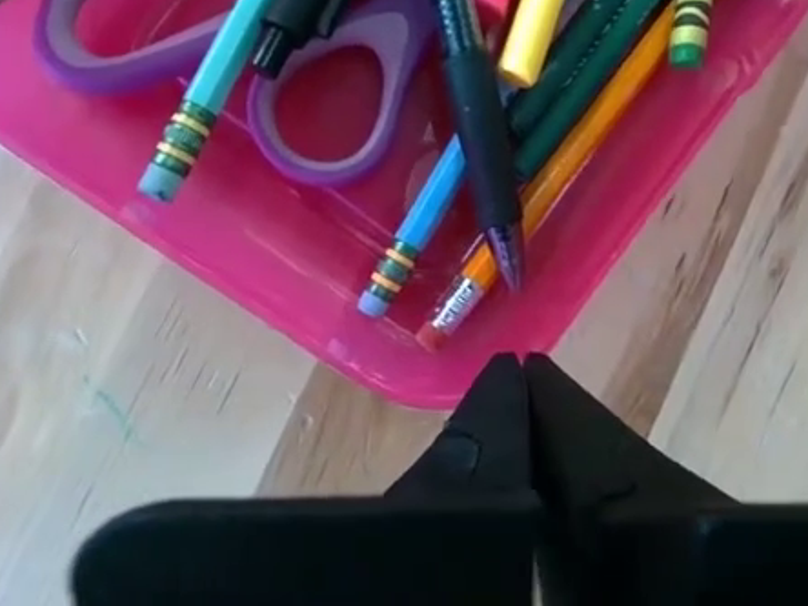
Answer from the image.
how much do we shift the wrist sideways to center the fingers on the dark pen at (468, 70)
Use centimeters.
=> 1.2cm left or so.
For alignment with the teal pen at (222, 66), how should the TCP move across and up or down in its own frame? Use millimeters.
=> You'd move 60mm left and 56mm up.
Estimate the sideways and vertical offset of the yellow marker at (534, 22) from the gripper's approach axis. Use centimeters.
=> The gripper should go 0.2cm right and 6.5cm up.
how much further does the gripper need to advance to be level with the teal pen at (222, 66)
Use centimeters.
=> About 2.7cm, forward only.
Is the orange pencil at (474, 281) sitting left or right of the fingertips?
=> Looks like left.
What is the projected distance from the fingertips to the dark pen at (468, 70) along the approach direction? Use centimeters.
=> Looks like 3.1cm.
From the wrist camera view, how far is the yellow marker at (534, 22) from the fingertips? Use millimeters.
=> Roughly 74mm.
